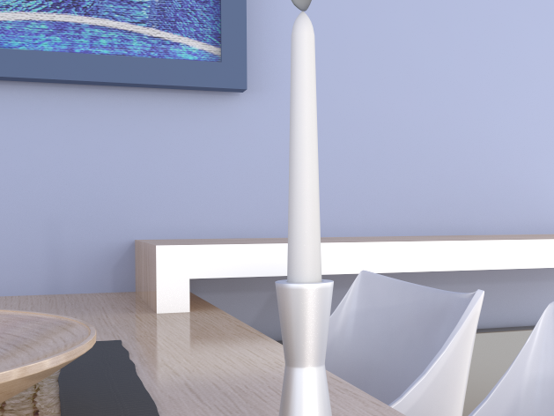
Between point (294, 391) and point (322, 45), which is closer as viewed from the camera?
point (294, 391)

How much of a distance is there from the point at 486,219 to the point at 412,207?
0.23m

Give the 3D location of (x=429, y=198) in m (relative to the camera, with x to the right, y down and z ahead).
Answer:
(0.41, -0.03, 2.06)

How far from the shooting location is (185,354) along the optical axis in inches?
38.5

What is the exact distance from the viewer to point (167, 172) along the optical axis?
1.89 meters

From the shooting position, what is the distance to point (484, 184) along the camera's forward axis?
2105mm

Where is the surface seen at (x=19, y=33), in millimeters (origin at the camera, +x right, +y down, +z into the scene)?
(-549, -375, 1747)

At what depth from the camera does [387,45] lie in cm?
204

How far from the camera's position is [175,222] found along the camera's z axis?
6.21ft

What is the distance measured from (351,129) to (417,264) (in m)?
0.56

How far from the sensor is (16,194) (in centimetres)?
181

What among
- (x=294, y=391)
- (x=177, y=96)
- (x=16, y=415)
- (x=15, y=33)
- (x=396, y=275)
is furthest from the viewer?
(x=396, y=275)

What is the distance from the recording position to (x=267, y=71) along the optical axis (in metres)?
1.95

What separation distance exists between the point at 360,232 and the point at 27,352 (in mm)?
1433

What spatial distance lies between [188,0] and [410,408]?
1.20m

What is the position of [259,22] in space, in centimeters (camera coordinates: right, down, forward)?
(-4, -46, 195)

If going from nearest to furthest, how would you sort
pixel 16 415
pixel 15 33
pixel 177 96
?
pixel 16 415
pixel 15 33
pixel 177 96

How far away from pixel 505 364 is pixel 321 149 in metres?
0.75

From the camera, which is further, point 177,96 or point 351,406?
point 177,96

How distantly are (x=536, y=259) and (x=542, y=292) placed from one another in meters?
0.57

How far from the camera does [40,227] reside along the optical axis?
5.96 feet

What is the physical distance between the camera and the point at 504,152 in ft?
6.96

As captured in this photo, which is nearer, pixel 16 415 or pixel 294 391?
pixel 294 391
